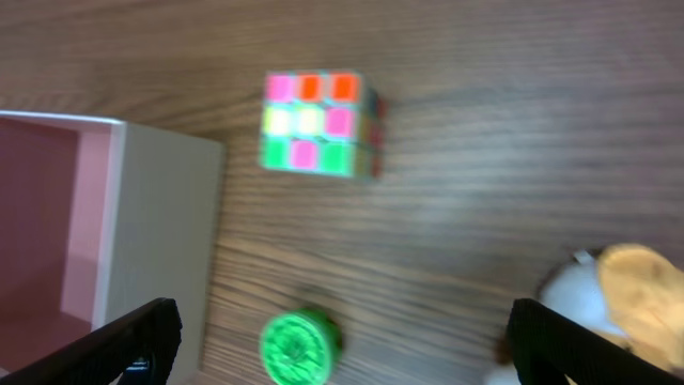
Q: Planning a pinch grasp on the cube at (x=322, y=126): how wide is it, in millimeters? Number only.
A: 74
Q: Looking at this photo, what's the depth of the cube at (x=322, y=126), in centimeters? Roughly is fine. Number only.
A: 19
